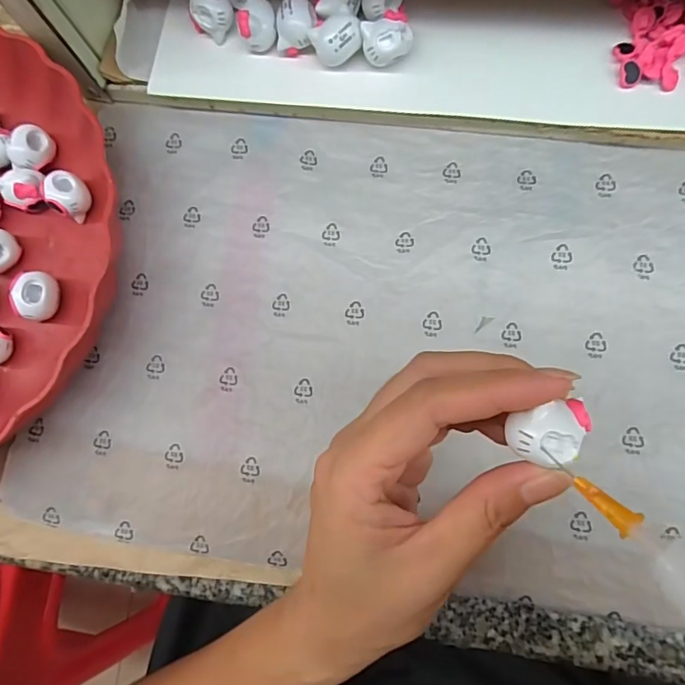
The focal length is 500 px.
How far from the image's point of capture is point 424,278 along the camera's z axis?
0.827 ft

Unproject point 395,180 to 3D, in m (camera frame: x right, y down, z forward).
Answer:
(0.028, -0.087, 0.271)

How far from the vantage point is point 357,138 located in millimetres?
277

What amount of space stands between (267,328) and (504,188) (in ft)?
0.467

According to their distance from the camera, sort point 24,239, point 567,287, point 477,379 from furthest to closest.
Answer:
point 24,239 > point 567,287 > point 477,379

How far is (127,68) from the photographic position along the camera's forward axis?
0.908ft

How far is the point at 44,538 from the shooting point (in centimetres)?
25.9

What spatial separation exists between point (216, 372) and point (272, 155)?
12.3 cm

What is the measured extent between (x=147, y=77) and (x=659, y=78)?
265 millimetres

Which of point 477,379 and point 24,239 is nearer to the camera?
point 477,379

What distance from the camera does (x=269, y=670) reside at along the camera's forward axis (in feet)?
0.610

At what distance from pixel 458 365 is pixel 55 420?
21.2 centimetres

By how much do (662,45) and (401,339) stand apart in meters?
0.190

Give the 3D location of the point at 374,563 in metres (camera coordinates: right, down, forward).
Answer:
(0.010, 0.067, 0.154)

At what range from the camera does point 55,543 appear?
258mm

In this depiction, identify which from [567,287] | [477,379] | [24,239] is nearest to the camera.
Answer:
[477,379]

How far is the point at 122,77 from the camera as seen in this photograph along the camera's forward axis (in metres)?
0.281

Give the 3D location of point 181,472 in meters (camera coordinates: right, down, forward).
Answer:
(-0.080, 0.064, 0.248)

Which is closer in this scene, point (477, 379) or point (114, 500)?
point (477, 379)

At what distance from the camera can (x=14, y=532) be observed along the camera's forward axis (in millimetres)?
264

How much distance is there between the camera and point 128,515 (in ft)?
0.821
